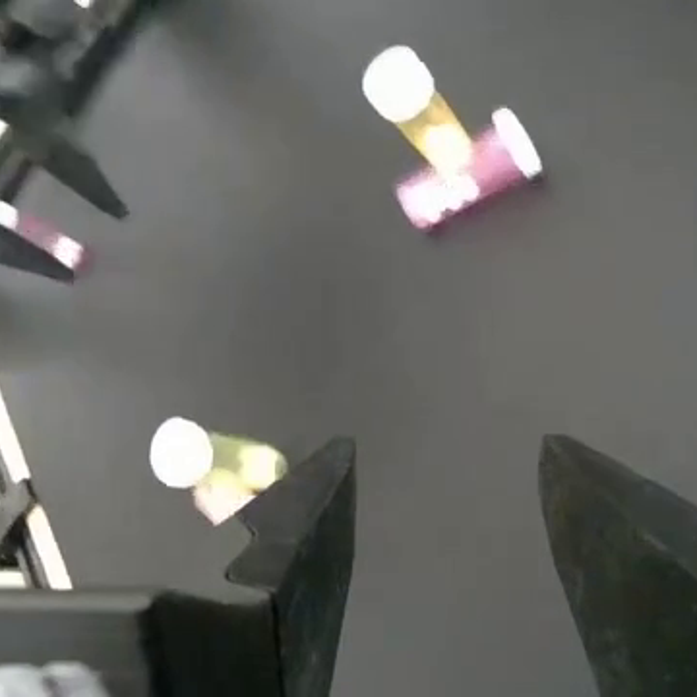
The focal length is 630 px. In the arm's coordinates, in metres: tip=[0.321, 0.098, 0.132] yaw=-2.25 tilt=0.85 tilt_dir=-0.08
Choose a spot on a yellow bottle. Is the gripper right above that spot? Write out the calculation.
Yellow bottle: pixel (419, 107)
Going straight down, the gripper lands at: (635, 507)
Offset right in the image ≈ -0.057 m
Offset up in the image ≈ 0.162 m
Image right, in the arm's axes = (cos(yaw), sin(yaw)) = (cos(-2.25), sin(-2.25)) = (-0.628, -0.778)
Image up, in the arm's axes = (-sin(yaw), cos(yaw)) = (0.778, -0.628)
Move = offset right · image right + offset up · image up = -0.057 · (-0.628, -0.778) + 0.162 · (0.778, -0.628) = (0.162, -0.057) m
New position = tip + move = (0.321, 0.098) + (0.162, -0.057) = (0.483, 0.041) m
Length of the move = √(0.162² + (-0.057)²) = 0.172 m
Lined up (within 0.02 m)? 0.172 ≥ 0.02, so no
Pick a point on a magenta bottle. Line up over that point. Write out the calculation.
Magenta bottle: pixel (465, 173)
Going straight down, the gripper lands at: (635, 507)
Offset right in the image ≈ -0.054 m
Offset up in the image ≈ 0.150 m
Image right, in the arm's axes = (cos(yaw), sin(yaw)) = (cos(-2.25), sin(-2.25)) = (-0.628, -0.778)
Image up, in the arm's axes = (-sin(yaw), cos(yaw)) = (0.778, -0.628)
Move = offset right · image right + offset up · image up = -0.054 · (-0.628, -0.778) + 0.150 · (0.778, -0.628) = (0.151, -0.052) m
New position = tip + move = (0.321, 0.098) + (0.151, -0.052) = (0.472, 0.046) m
Length of the move = √(0.151² + (-0.052)²) = 0.160 m
Lined up to begin with (within 0.02 m)? 0.160 ≥ 0.02, so no
